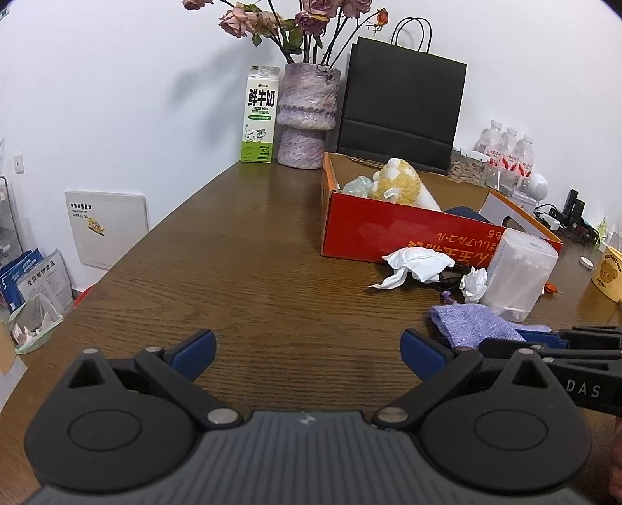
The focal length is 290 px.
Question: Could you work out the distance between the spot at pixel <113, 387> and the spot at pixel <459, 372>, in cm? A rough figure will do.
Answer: ~10 cm

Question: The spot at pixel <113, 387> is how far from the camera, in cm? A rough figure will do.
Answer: That's 6 cm.

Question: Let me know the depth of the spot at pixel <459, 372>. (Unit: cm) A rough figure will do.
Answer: It's about 8 cm away.

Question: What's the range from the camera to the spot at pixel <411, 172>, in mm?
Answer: Roughly 361 mm.

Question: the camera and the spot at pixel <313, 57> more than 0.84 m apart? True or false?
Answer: False

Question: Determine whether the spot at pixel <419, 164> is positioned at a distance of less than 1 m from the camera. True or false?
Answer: True

